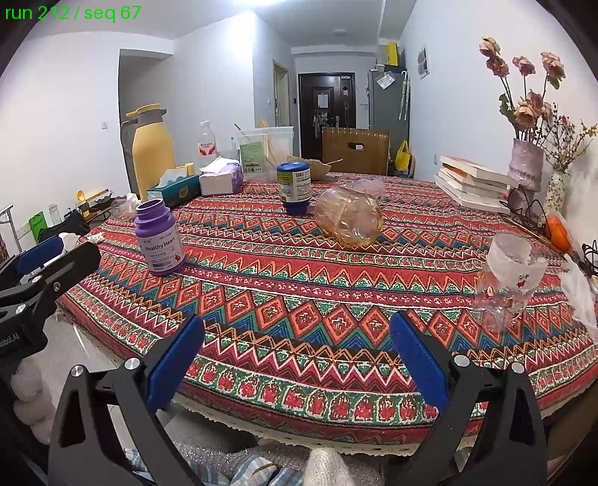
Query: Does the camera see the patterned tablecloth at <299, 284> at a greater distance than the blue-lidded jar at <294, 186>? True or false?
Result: false
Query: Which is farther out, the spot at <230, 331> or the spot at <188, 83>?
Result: the spot at <188, 83>
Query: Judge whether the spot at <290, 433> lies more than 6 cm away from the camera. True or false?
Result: true
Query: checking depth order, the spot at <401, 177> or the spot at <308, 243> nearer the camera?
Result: the spot at <308, 243>
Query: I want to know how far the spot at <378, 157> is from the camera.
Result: approx. 117.1 cm
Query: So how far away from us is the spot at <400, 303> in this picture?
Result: approx. 23.0 cm
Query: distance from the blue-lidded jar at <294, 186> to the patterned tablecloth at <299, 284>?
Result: approx. 20.9 cm
